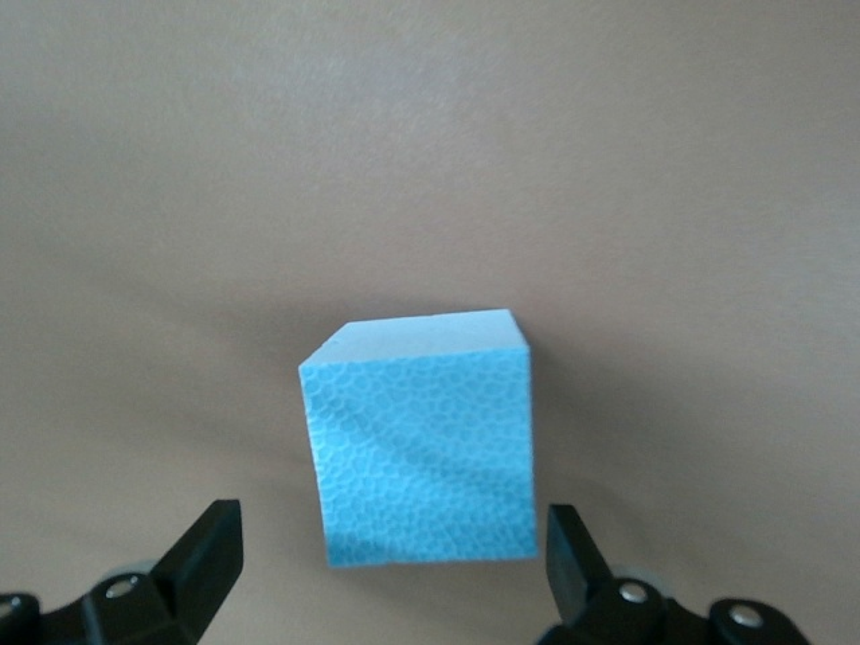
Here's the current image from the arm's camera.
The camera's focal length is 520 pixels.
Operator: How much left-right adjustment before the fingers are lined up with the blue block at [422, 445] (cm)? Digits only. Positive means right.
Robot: 0.8
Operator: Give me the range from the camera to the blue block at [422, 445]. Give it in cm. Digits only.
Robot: 13.7
